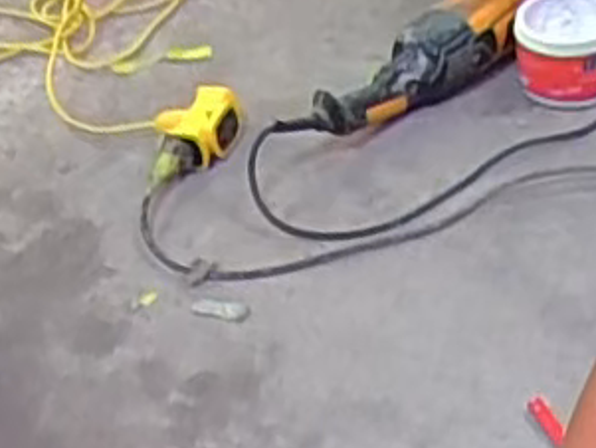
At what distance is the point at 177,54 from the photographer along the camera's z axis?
1350 mm

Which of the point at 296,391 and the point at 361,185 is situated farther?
the point at 361,185

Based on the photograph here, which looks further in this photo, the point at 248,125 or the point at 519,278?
the point at 248,125

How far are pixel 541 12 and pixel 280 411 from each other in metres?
0.517

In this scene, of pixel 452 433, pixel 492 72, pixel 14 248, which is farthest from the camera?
pixel 492 72

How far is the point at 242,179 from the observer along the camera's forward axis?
1.148m

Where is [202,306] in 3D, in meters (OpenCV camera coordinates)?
(-0.083, 0.072, 1.025)

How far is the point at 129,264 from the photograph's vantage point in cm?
107.1

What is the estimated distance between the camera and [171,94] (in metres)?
1.304

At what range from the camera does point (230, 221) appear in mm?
1105

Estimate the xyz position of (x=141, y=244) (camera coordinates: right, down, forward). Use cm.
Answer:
(-14.4, 1.9, 107.7)

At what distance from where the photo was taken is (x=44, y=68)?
1.316 m

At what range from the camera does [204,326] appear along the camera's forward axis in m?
1.009

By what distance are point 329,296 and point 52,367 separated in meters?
0.245

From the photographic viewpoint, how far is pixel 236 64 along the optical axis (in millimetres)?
1321

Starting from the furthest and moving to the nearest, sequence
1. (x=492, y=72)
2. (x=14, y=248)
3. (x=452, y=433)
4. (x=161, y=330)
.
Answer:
(x=492, y=72), (x=14, y=248), (x=161, y=330), (x=452, y=433)

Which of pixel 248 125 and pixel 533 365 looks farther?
pixel 248 125

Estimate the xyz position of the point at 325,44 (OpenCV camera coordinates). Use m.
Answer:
(0.031, -0.204, 1.344)

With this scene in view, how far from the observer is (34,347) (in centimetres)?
101.0

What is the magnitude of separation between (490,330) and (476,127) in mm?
272

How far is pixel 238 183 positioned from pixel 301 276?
15.1 centimetres

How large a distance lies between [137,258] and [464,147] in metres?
0.333

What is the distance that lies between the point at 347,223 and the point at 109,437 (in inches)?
11.53
